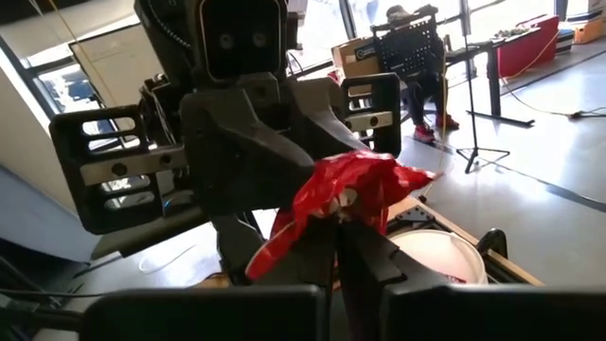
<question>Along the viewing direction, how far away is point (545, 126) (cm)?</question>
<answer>It's about 252.9 centimetres away.</answer>
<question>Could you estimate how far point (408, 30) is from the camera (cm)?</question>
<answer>The depth is 199.4 centimetres.</answer>
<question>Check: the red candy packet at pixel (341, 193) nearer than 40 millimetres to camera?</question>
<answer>no</answer>
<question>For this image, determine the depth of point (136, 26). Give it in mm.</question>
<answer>Approximately 2430 millimetres.</answer>
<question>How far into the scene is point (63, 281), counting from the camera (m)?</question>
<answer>I'd estimate 2.424 metres.</answer>
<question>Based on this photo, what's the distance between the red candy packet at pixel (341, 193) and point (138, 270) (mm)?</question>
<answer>Roughly 2792 millimetres in a straight line.</answer>
